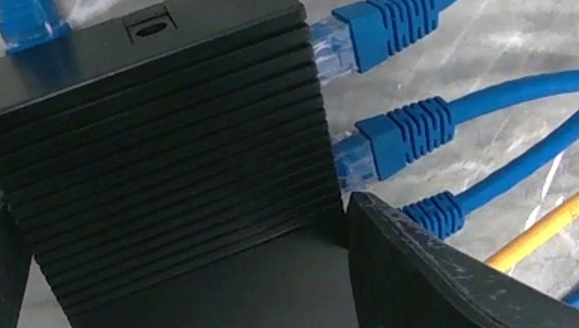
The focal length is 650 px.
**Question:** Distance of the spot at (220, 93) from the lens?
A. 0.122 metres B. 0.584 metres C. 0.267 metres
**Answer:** A.

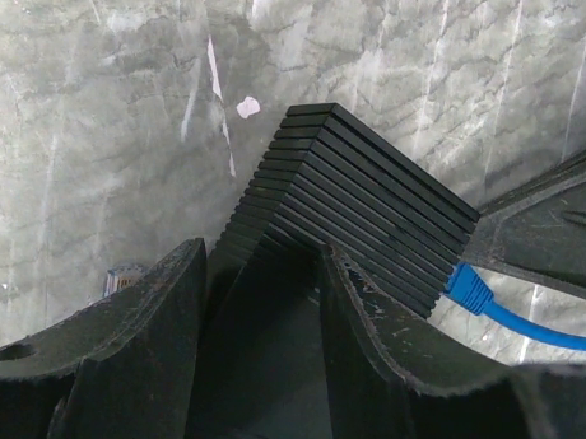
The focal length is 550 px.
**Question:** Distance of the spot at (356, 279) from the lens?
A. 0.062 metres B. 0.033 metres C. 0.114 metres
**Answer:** C.

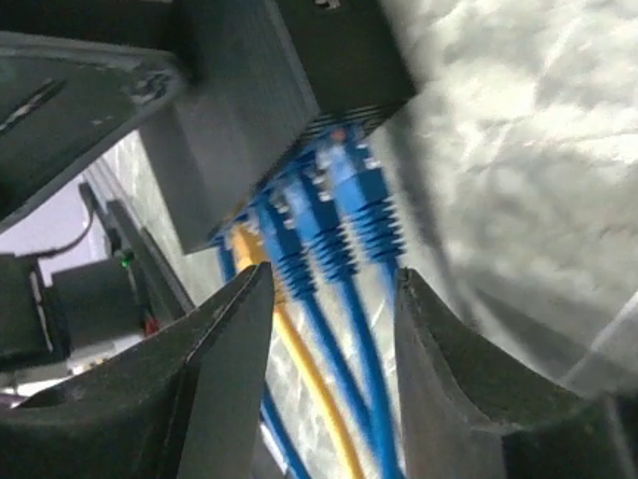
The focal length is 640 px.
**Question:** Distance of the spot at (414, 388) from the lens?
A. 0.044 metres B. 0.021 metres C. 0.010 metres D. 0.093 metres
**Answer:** D.

